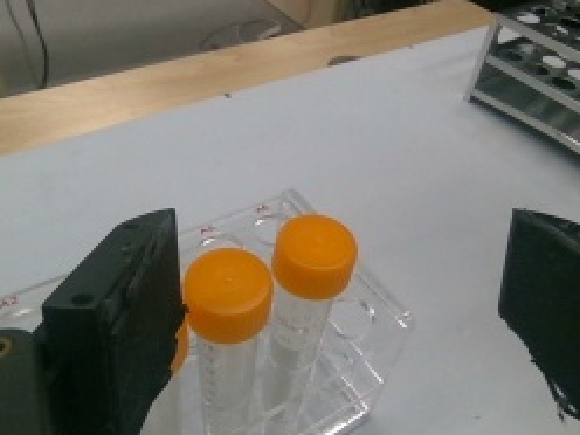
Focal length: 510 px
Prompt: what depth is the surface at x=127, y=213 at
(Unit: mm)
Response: It's about 296 mm away.

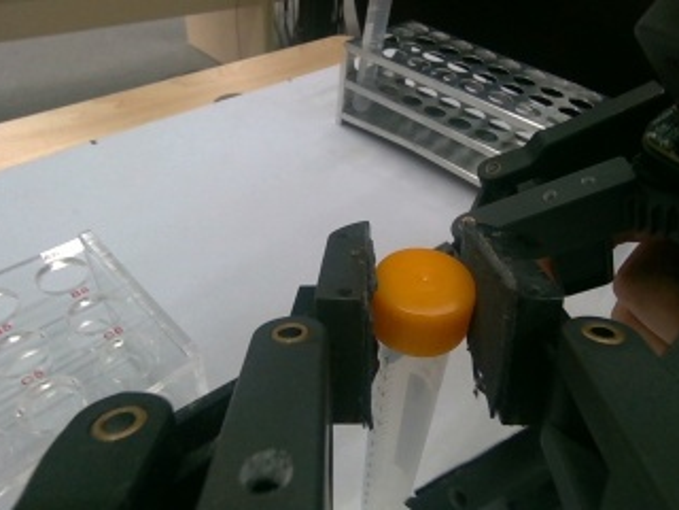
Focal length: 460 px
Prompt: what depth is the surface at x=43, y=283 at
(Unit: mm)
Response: It's about 174 mm away.

